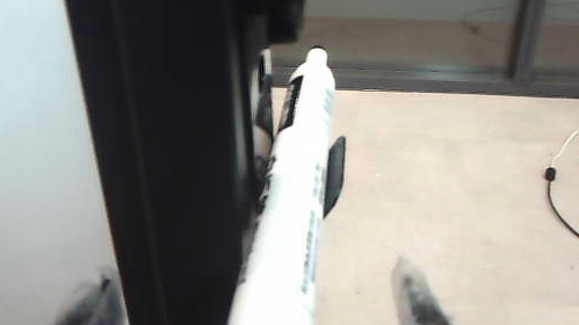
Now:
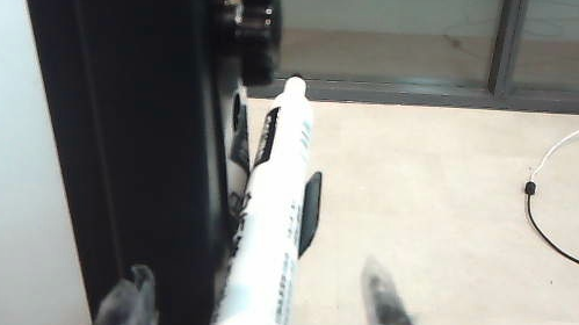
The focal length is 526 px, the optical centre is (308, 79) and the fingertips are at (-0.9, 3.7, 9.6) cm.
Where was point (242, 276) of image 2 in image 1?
[270, 231]
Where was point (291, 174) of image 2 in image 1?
[315, 137]
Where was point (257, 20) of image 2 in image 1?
out of view
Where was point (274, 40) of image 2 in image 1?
out of view
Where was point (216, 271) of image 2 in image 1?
[243, 230]
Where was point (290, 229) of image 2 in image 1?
[315, 189]
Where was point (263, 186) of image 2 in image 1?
[288, 149]
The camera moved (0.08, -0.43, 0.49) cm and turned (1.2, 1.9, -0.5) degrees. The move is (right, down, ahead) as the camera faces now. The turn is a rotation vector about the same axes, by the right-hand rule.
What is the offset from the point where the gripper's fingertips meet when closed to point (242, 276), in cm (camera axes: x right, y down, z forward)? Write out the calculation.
Match in image 1: (270, 231)
Lens distortion: small
Corrected for the turn = (270, 231) rotated by (-1.2, -1.9, 0.5) degrees = (251, 243)
Disparity in y = 243 - 276 = -33 px
Pixels from centre = 243 - 79 = 164 px
Depth = (focal length * move down - pixels from centre * move ahead) / disparity = (526 * (-0.43) - 164 * 0.49) / (-33) = (-226.18 - 80.36) / (-33) = -306.54 / (-33) = 9.3 cm
Right of the camera = (x - centre x) * depth / focal length = (242 - 308) * 9.3 / 526 = -1.2 cm
Down from the camera = (y - centre y) * depth / focal length = (276 - 79) * 9.3 / 526 = 3.5 cm
From the fingertips = (right, down, depth) - fingertips = (-1.2, 3.5, 9.3) - (-0.9, 3.7, 9.6) = (-0.3, -0.2, -0.3) cm
Between the fingers? yes
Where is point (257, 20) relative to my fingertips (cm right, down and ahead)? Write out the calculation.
Match in image 1: out of view, so can't triangulate
Depth by eye: about 9.4 cm
Right of the camera = (x - centre x) * depth / focal length = (257 - 308) * 9.4 / 526 = -0.9 cm
Down from the camera = (y - centre y) * depth / focal length = (20 - 79) * 9.4 / 526 = -1.1 cm
From the fingertips = (right, down, depth) - fingertips = (-0.9, -1.1, 9.4) - (-0.9, 3.7, 9.6) = (0.0, -4.8, -0.2) cm
Between the fingers? no
